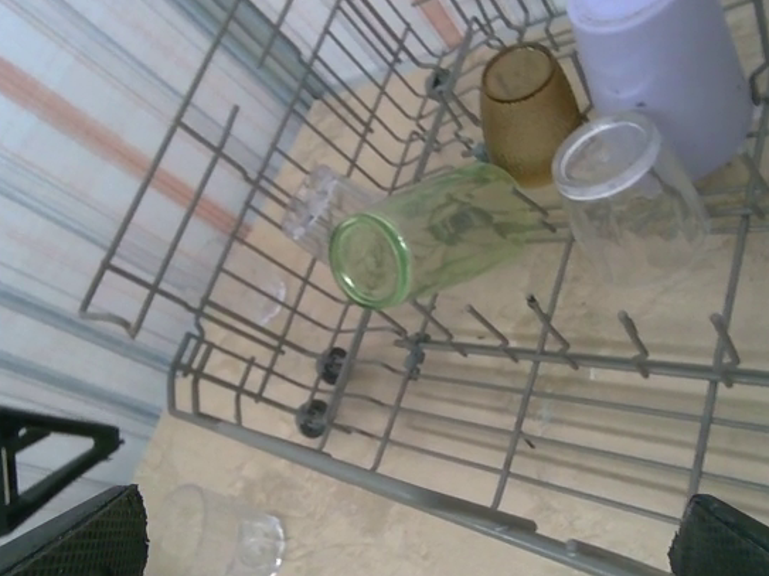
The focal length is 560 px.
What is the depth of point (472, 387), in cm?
43.7
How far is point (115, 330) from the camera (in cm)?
74.9
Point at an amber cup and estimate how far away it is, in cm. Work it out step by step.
Pixel: (530, 112)
Edge pixels: (505, 48), (550, 183)
Apparent size = √((550 - 505)² + (183 - 48)²) = 142 px
Real size ≈ 9.7 cm
Depth = focal length · real size / apparent size = 560 · 9.7 / 142 = 38.3 cm
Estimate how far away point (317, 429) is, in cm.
53.2
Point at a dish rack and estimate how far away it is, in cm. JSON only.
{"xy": [540, 406], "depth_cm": 39.4}
